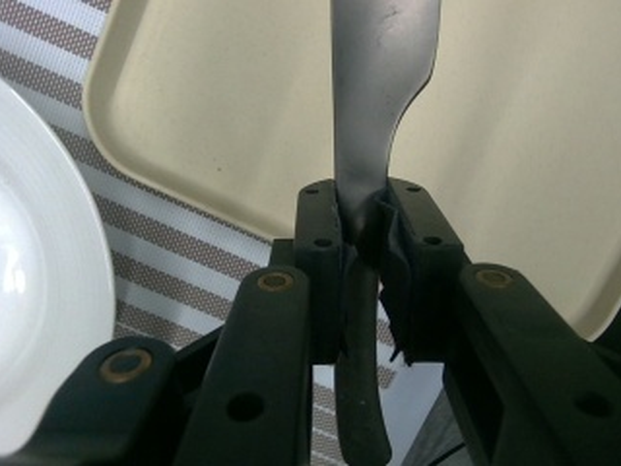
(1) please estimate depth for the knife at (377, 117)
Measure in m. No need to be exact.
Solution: 0.09
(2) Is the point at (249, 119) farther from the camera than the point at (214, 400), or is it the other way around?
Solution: point at (249, 119)
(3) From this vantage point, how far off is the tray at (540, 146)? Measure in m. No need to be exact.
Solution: 0.20
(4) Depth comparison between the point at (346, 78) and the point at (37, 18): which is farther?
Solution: point at (37, 18)
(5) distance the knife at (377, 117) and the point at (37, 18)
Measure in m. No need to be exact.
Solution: 0.19
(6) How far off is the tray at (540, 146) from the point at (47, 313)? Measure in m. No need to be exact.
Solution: 0.25
